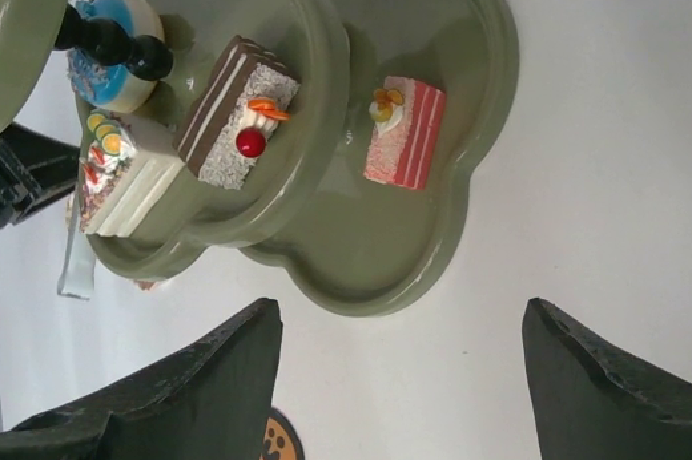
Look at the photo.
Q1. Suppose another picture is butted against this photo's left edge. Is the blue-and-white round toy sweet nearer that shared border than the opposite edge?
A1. yes

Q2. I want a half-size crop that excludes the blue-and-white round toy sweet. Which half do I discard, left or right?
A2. left

